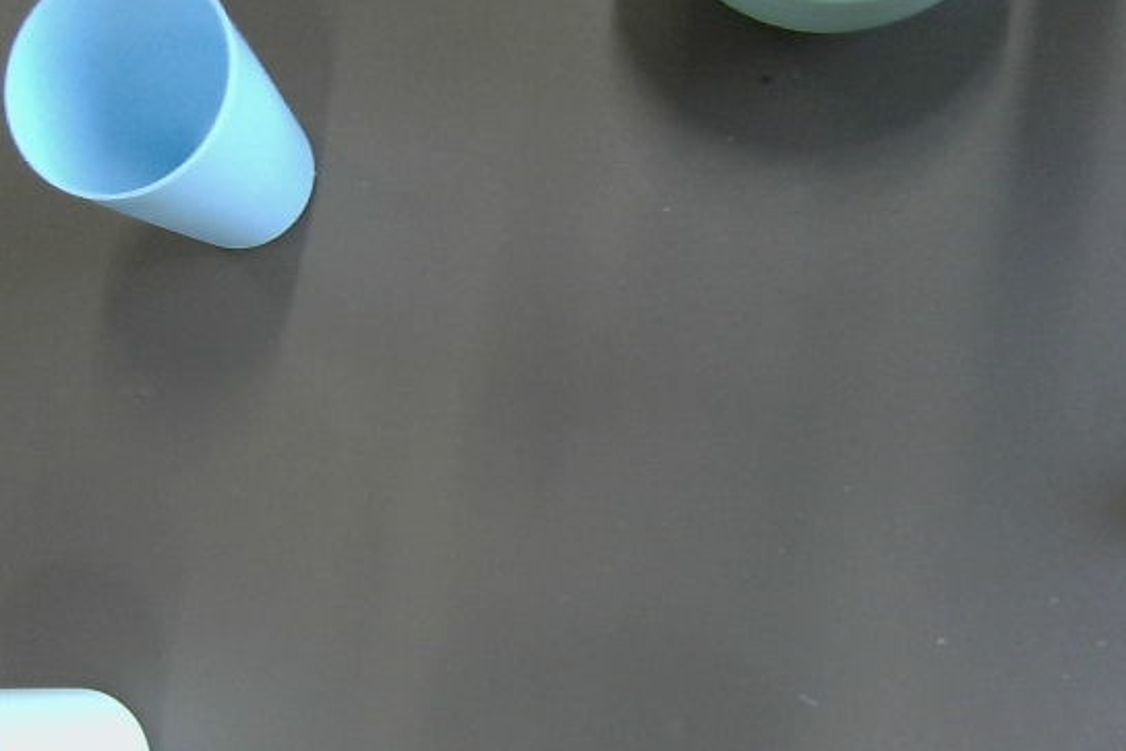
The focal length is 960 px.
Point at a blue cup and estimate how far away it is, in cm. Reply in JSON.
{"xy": [154, 106], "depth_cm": 34.1}
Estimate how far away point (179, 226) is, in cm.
32.9
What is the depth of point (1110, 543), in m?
0.302
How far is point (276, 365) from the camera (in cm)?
35.7
